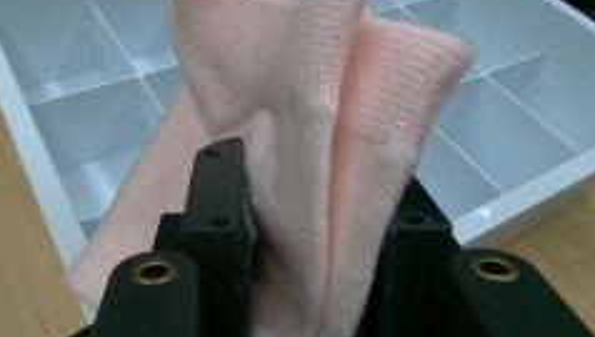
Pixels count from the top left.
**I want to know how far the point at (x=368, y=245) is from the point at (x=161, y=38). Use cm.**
30.4 centimetres.

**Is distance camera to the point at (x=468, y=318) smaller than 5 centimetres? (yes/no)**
No.

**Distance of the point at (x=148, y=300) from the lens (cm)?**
6.1 centimetres.

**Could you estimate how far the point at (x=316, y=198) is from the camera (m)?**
0.076 metres.

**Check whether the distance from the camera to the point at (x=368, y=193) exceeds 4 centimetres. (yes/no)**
Yes.

